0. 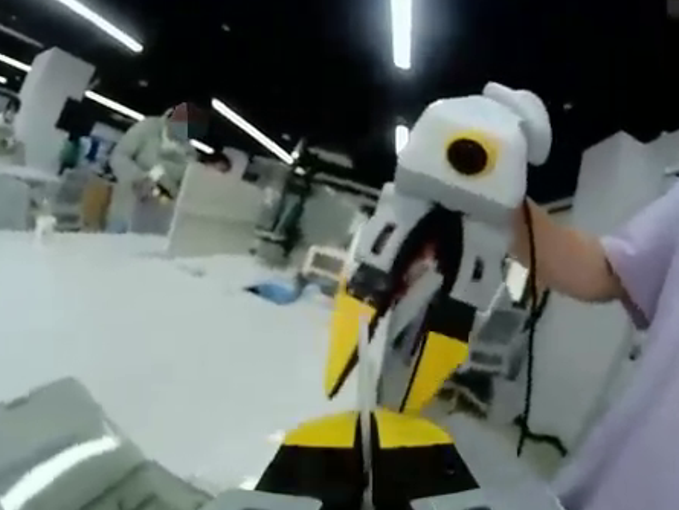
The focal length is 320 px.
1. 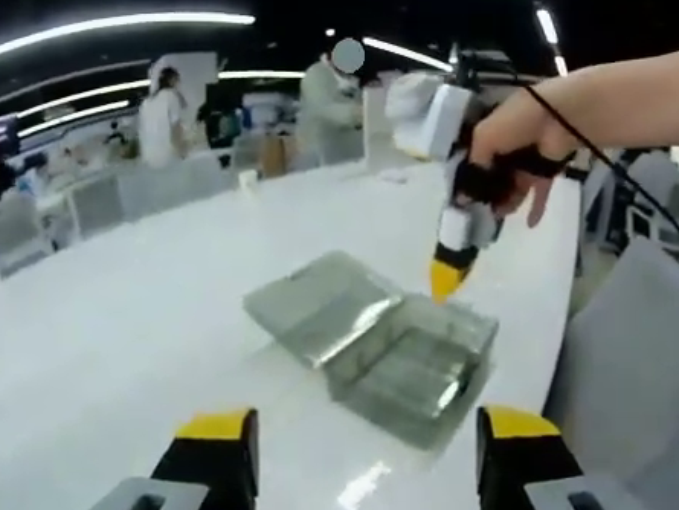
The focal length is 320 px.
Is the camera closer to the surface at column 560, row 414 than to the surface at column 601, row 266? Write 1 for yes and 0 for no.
1
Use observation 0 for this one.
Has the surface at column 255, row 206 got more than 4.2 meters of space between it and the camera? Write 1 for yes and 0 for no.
0
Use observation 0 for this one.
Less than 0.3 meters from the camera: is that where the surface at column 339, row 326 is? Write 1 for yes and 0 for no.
1
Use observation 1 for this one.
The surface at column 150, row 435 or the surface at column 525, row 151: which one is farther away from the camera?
surface at column 150, row 435
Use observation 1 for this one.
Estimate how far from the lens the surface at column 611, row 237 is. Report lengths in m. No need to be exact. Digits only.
2.1
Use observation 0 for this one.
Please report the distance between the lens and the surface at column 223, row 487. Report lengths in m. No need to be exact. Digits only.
0.3
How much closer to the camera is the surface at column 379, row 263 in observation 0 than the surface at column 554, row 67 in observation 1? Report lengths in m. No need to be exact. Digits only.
3.7
